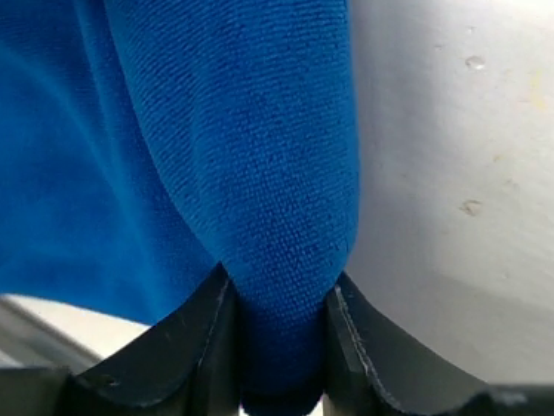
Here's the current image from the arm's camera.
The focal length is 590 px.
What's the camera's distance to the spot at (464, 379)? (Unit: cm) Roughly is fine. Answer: Approx. 8 centimeters
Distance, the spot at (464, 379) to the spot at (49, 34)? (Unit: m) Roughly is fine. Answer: Approx. 0.15 meters
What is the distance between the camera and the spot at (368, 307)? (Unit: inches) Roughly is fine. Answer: Approx. 4 inches
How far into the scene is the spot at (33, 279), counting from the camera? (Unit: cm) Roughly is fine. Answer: Approx. 21 centimeters
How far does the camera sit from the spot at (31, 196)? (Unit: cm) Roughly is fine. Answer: Approx. 20 centimeters
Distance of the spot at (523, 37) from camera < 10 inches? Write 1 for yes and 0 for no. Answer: 1
